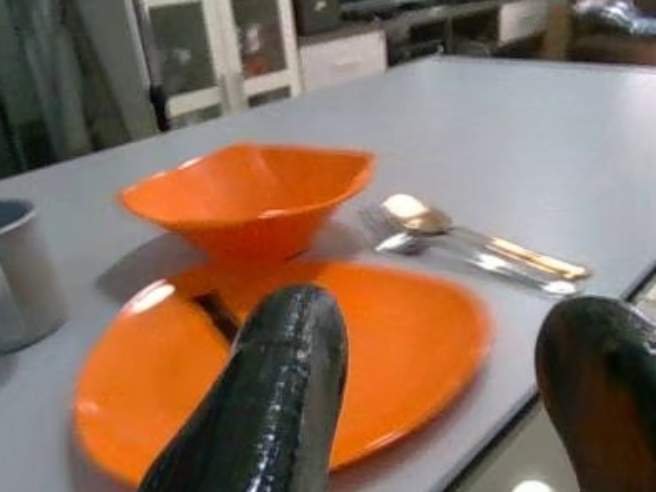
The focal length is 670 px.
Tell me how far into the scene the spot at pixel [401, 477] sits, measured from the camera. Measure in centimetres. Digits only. 29.1
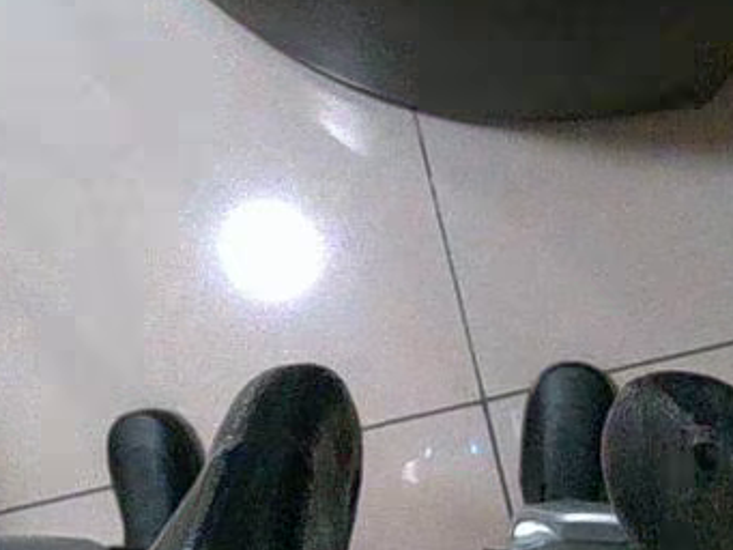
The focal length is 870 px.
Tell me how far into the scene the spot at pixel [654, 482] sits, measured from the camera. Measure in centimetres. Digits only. 8.8
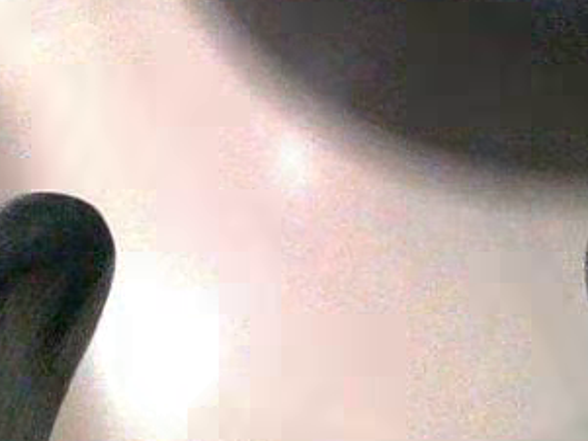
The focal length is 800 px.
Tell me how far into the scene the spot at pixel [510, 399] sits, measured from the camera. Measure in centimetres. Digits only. 65.2
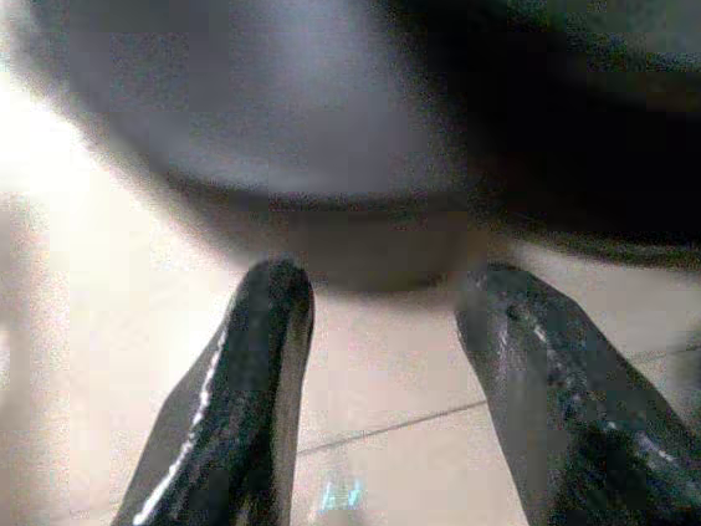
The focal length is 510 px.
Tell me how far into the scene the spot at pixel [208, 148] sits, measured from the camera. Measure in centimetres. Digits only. 39.5
